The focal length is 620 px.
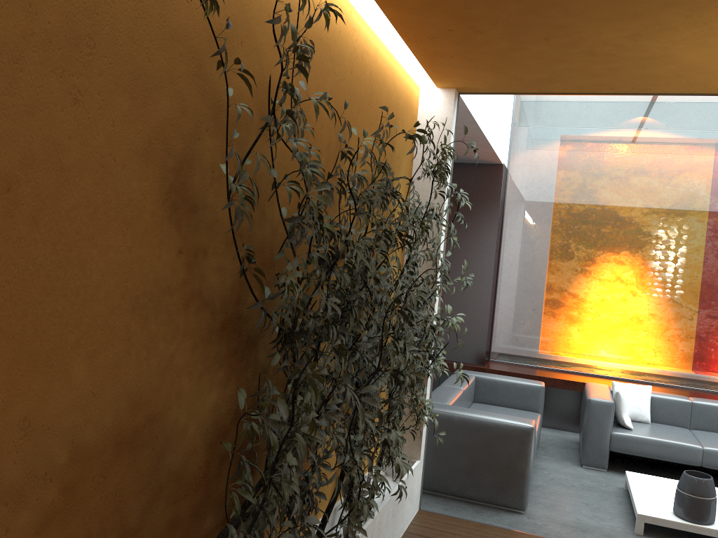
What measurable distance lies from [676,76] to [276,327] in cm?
292

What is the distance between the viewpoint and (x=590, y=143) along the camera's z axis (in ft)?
24.4

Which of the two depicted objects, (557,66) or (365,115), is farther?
(557,66)

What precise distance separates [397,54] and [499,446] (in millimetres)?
5454

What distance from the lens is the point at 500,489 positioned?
4.61 meters

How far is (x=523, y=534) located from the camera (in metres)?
4.20

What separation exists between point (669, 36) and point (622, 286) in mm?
4769

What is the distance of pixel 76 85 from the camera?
1.43 meters

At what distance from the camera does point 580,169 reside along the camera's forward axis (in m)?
7.47

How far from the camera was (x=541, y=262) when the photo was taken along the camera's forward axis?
25.0 feet

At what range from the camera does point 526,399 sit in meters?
6.24

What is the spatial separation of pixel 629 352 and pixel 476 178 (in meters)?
2.72

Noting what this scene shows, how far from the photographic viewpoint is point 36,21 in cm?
131

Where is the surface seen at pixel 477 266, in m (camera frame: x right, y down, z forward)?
(1.41, -0.03, 7.39)

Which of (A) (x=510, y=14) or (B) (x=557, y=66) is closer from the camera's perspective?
(A) (x=510, y=14)

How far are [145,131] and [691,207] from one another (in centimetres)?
696

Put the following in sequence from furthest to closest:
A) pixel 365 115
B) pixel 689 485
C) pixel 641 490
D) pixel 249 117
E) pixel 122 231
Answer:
1. pixel 641 490
2. pixel 689 485
3. pixel 365 115
4. pixel 249 117
5. pixel 122 231

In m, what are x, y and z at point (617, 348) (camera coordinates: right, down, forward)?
(3.05, 0.94, 7.34)

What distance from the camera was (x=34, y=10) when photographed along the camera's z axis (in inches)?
51.4

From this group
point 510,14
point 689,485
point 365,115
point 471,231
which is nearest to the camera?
point 510,14

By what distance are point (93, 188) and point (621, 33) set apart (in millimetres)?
2651

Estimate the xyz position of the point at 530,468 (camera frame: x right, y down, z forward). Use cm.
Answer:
(126, 147, 457)

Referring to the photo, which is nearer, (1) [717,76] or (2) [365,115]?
(2) [365,115]
